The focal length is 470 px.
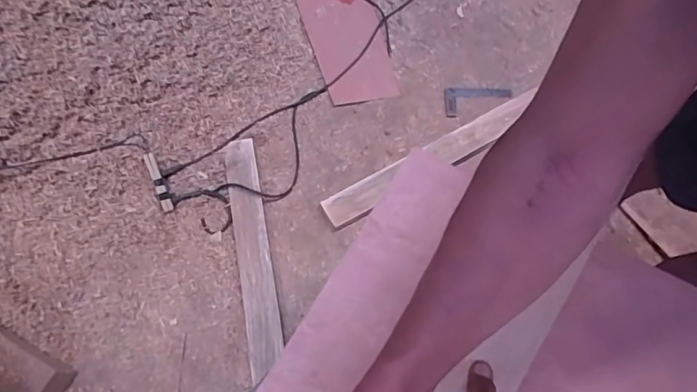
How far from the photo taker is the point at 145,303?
1.070m

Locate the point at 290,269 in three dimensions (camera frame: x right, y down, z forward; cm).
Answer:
(-14.2, 17.9, 113.0)

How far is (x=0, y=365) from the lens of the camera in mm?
931

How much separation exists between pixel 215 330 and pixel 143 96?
580 millimetres

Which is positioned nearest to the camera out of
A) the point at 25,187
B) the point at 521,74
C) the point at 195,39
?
the point at 25,187

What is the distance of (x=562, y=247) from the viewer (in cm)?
34.6

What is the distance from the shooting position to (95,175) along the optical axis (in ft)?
3.535

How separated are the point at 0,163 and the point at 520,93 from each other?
129.8 centimetres

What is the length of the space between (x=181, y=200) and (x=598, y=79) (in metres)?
1.043

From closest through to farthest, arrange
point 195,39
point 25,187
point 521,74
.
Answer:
point 25,187, point 195,39, point 521,74

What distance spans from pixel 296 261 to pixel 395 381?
799 mm

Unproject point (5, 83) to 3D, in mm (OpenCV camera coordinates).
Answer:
(-713, -233, 969)

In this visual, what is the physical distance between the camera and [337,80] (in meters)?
1.345

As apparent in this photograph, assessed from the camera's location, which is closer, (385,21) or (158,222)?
(158,222)

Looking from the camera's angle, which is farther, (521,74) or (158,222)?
(521,74)

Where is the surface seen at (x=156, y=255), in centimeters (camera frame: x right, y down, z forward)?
(-46.1, 14.2, 111.7)

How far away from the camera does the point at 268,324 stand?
40.73 inches

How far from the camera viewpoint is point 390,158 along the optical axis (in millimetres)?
1256

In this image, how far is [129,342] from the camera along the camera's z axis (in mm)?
1033

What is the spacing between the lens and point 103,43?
106.2 centimetres

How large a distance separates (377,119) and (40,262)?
2.916 ft

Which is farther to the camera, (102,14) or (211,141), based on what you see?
(211,141)

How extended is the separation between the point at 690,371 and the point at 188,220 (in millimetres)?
1017
